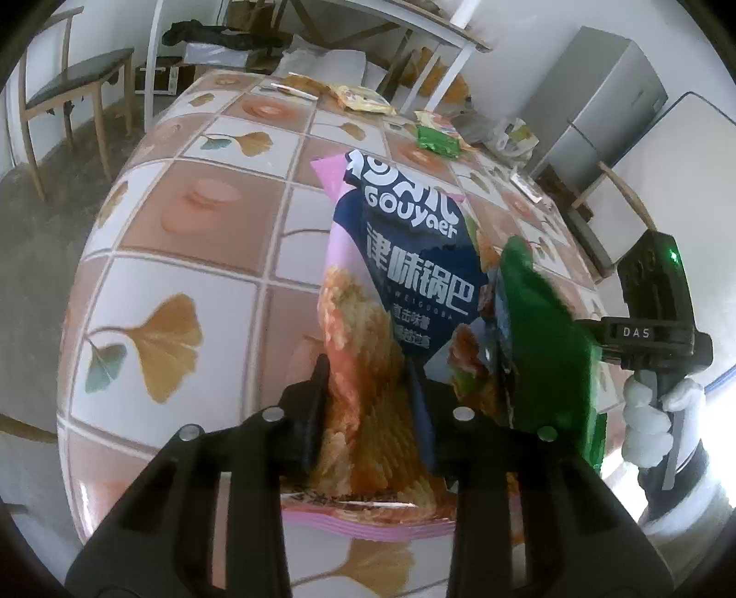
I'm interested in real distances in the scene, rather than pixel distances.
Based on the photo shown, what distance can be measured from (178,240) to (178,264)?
0.020m

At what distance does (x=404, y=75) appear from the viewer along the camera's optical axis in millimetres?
1197

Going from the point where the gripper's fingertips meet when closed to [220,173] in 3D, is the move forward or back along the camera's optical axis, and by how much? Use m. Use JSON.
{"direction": "forward", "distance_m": 0.054}

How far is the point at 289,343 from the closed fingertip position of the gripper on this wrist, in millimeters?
42

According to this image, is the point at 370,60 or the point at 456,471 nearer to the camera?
the point at 456,471

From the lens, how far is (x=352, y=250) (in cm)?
10.8

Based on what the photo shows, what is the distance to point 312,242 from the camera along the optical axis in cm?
18.2

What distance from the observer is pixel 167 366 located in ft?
0.329

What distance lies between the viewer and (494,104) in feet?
5.555

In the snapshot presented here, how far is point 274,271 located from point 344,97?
0.341 metres

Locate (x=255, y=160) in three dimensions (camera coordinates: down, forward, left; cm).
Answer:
(-11.3, 21.0, 9.7)

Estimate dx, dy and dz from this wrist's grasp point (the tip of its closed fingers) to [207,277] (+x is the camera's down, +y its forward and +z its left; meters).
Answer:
(-0.043, 0.006, 0.089)

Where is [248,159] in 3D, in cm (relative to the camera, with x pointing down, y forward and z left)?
(-11.3, 20.7, 10.3)

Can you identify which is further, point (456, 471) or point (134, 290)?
point (134, 290)

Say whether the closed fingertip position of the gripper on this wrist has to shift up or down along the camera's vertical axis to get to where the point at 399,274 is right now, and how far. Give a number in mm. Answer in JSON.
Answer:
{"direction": "up", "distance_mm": 43}

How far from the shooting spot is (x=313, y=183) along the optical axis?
220 millimetres

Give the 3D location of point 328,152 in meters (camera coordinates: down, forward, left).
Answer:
(-0.142, 0.259, 0.041)

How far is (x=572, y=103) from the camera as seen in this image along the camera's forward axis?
1.157 metres

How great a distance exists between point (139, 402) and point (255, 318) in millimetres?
74

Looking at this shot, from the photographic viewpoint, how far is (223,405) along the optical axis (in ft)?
0.340

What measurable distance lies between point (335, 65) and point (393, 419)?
1450 mm

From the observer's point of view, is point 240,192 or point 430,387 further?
point 240,192

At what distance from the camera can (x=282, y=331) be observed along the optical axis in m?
0.140

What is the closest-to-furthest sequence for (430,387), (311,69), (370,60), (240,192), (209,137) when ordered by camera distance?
(430,387), (240,192), (209,137), (311,69), (370,60)

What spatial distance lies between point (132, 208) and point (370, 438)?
20.1 centimetres

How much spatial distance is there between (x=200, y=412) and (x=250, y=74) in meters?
0.502

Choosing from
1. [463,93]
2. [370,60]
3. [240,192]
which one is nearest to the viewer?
[240,192]
